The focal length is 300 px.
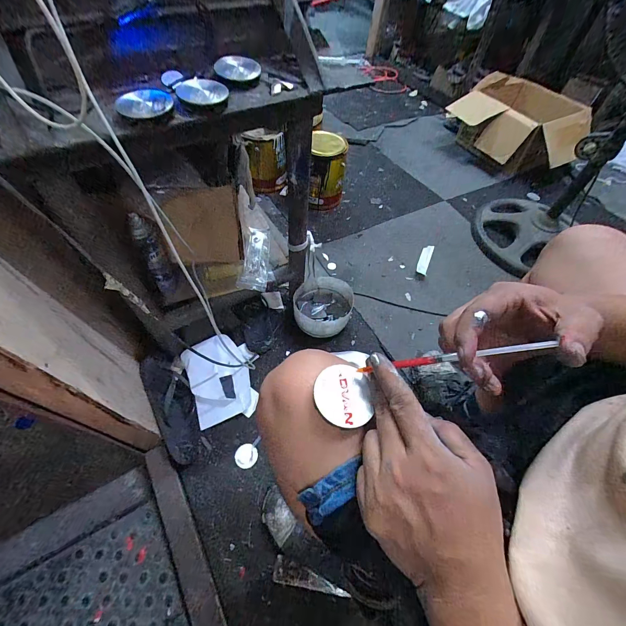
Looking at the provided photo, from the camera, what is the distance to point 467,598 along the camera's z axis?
0.198m

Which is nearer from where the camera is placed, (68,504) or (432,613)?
(432,613)

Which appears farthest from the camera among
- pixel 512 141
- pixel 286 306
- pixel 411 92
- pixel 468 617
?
pixel 411 92

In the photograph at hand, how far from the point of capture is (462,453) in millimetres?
238

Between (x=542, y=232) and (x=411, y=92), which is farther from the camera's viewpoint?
(x=411, y=92)

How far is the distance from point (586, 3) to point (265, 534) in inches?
104.64

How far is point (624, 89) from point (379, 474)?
196.9 cm

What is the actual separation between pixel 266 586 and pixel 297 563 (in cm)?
6.3

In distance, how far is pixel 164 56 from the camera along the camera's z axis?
1.190ft

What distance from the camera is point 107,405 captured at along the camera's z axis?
442 mm

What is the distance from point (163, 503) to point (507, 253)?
118.1 centimetres

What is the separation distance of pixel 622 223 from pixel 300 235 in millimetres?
1512

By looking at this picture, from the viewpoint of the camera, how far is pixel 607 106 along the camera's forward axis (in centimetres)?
131.1

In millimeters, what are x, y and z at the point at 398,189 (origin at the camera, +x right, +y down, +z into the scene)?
(338, -489, 1207)

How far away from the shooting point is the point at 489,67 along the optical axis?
1.599 metres

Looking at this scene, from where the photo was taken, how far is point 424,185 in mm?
1240

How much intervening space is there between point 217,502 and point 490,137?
1609mm

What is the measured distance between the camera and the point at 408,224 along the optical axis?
110.1 cm

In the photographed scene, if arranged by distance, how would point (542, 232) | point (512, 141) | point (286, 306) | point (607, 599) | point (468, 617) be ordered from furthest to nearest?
point (512, 141)
point (542, 232)
point (286, 306)
point (468, 617)
point (607, 599)

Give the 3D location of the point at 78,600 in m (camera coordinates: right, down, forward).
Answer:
(-0.397, 0.488, 0.517)

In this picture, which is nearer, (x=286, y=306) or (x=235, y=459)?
(x=235, y=459)

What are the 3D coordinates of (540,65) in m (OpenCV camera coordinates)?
(1.331, -1.450, 1.787)

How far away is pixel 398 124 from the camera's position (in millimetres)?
1492
